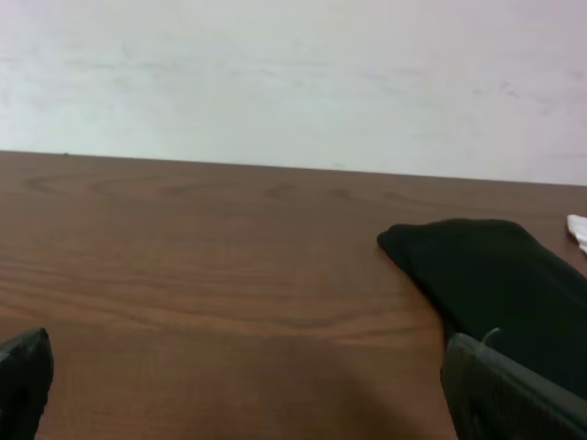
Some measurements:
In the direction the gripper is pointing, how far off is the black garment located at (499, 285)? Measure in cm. ~22.8 centimetres
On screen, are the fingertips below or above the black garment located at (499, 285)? Below
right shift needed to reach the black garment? Yes
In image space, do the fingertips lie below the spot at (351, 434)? No
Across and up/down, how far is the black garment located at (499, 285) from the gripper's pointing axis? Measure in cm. Right: 22.6 centimetres / down: 13.2 centimetres
